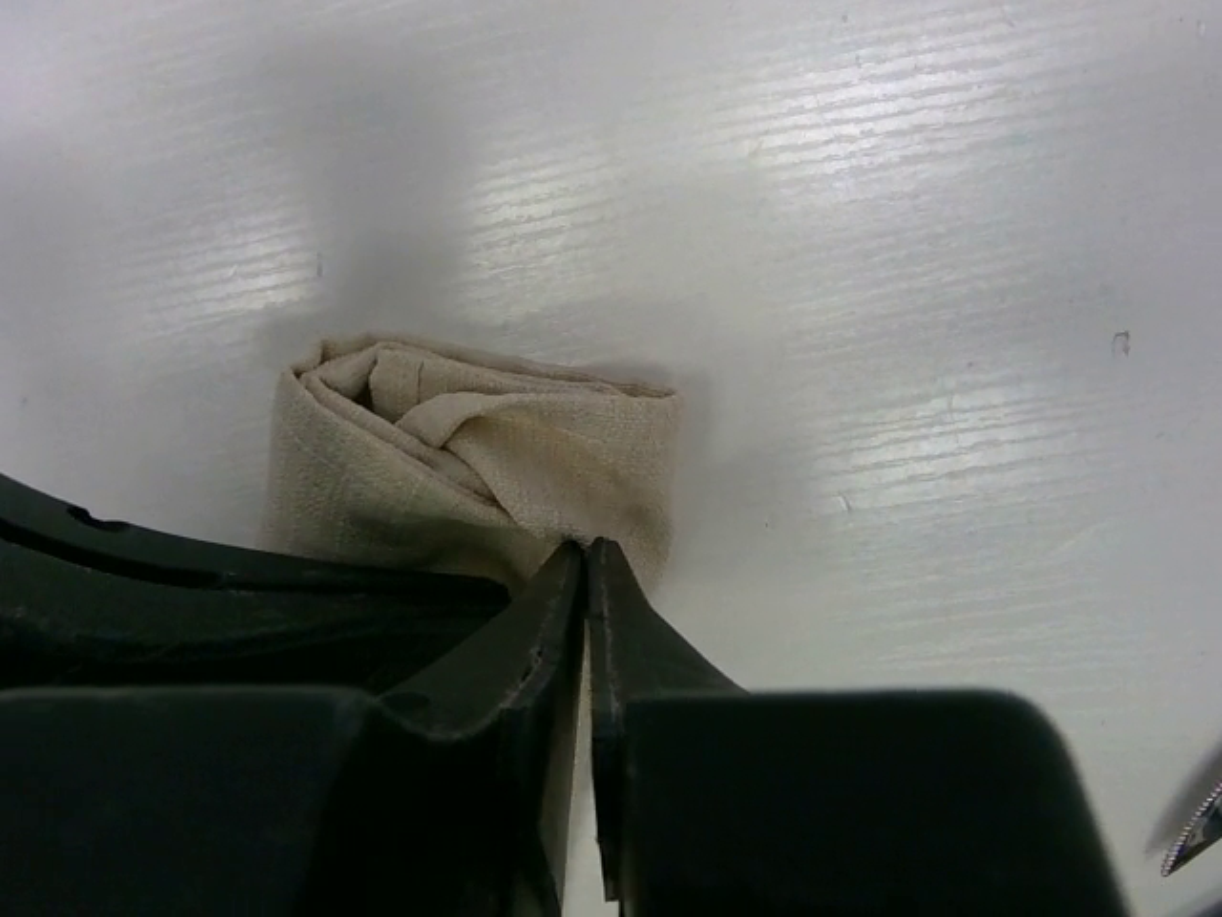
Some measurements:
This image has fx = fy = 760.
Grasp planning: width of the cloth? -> roughly 4.7 cm
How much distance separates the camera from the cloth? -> Depth: 14.3 cm.
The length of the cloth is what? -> I'd put the cloth at 7.8 cm.
